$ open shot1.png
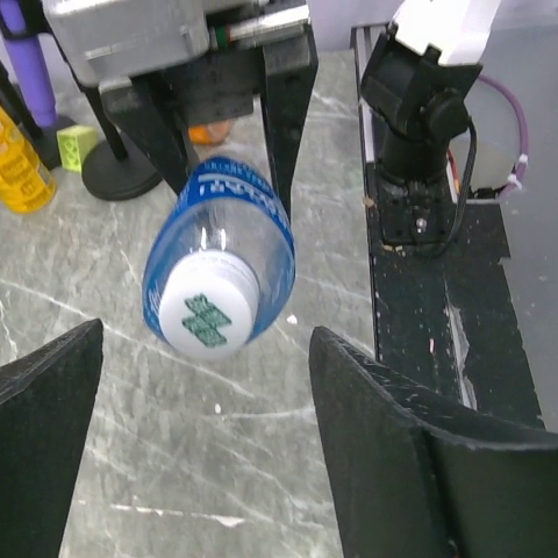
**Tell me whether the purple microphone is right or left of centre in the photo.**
left

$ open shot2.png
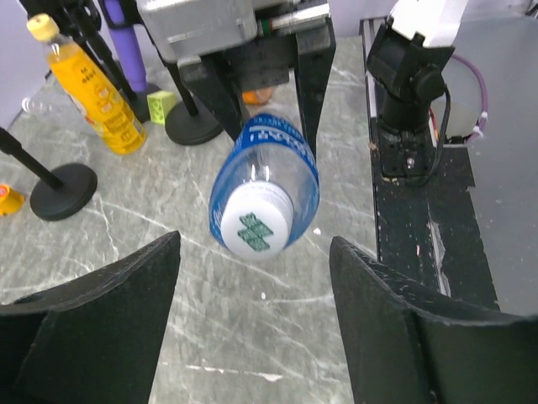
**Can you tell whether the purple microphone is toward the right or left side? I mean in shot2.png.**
left

